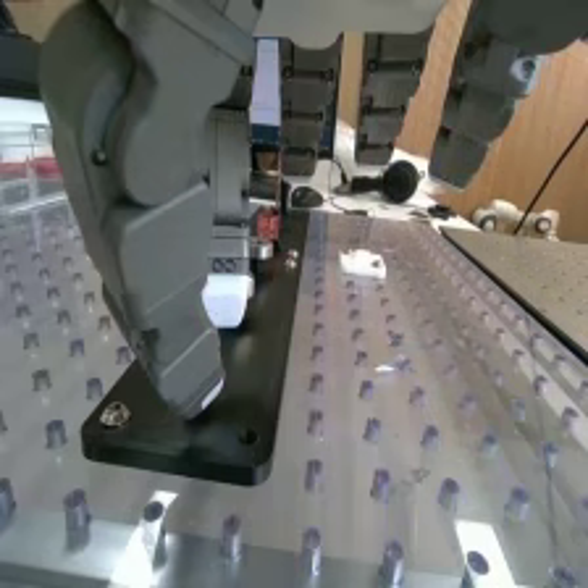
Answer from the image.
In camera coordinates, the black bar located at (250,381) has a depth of 162 mm.
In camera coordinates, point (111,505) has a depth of 114 mm.
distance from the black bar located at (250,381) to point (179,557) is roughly 66 mm
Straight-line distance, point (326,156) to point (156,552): 1083 mm.
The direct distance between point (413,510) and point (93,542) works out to 101 mm.
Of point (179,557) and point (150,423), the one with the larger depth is point (150,423).
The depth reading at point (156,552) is 103 mm.
